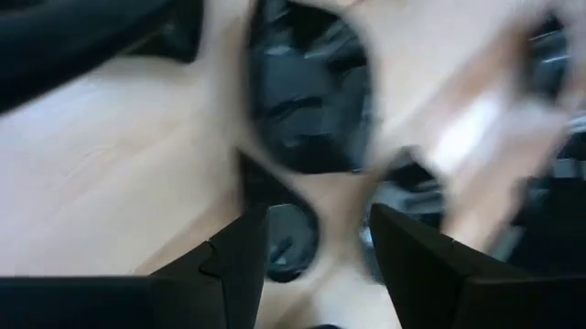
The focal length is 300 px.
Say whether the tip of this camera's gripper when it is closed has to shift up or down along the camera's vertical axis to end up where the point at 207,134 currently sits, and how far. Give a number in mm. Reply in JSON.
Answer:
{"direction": "up", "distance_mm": 37}

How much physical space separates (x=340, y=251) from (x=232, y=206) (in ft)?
0.29

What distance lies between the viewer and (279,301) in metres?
0.19

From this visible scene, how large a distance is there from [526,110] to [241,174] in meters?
0.34

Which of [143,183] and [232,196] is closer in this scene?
[143,183]

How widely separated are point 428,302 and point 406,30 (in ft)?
0.68

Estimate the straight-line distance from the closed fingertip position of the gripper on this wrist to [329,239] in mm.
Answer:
103

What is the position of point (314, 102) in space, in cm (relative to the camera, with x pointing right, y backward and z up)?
(1.1, -17.1, 3.8)

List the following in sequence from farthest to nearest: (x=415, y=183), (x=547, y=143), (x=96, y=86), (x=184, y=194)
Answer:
(x=547, y=143), (x=415, y=183), (x=184, y=194), (x=96, y=86)

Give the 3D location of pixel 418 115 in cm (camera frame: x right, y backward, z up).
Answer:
(10.0, -23.8, 4.2)

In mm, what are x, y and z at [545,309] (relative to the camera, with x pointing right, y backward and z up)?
(35, -41, -20)

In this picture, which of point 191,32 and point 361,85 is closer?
point 191,32

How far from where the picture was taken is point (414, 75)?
0.755 ft

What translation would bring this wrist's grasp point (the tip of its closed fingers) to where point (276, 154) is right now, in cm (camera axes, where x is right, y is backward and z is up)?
(-2.0, -5.1, 2.6)

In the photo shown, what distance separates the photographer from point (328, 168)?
0.560 ft

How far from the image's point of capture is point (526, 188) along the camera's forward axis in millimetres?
341

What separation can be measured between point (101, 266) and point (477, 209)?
31.8 cm

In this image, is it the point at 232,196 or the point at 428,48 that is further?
the point at 428,48

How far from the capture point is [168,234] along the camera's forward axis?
15.4 centimetres

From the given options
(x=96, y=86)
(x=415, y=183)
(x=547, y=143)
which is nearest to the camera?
(x=96, y=86)

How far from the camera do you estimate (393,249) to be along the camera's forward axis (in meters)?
0.09

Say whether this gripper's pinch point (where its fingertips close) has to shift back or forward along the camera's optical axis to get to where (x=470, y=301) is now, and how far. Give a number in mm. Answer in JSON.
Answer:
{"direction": "back", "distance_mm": 54}

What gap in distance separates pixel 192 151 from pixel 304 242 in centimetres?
8.4

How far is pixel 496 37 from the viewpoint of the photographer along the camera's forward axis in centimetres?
28.0

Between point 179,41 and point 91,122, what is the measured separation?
5.5 cm

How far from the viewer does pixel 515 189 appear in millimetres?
331

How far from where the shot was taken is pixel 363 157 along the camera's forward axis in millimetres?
175
